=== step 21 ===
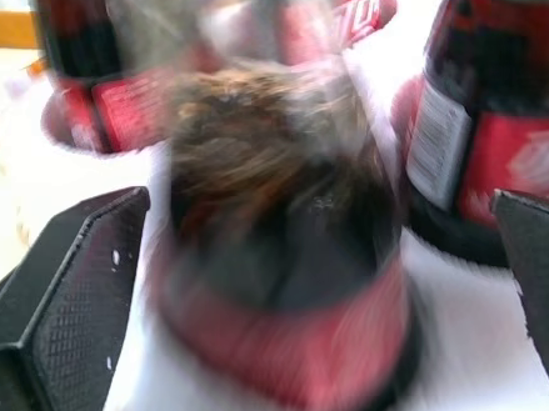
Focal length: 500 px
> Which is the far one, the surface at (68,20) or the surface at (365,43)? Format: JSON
{"answer": "surface at (365,43)"}
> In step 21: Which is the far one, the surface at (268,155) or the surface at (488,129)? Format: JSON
{"answer": "surface at (488,129)"}
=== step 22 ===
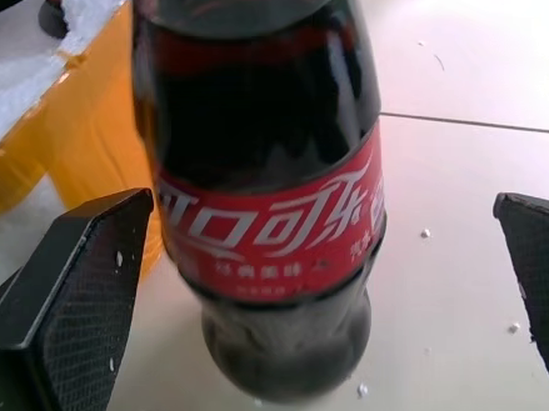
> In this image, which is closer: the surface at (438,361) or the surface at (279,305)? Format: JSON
{"answer": "surface at (279,305)"}
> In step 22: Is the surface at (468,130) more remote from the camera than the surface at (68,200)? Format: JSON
{"answer": true}
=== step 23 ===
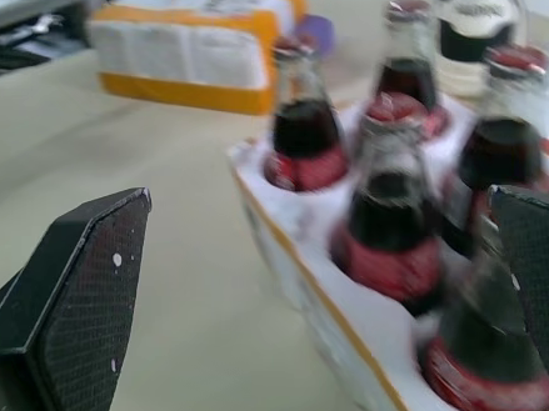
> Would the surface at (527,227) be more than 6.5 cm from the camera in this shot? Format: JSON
{"answer": true}
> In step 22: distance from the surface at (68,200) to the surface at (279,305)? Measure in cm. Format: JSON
{"answer_cm": 6.0}
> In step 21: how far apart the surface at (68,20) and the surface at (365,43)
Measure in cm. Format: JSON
{"answer_cm": 9.7}
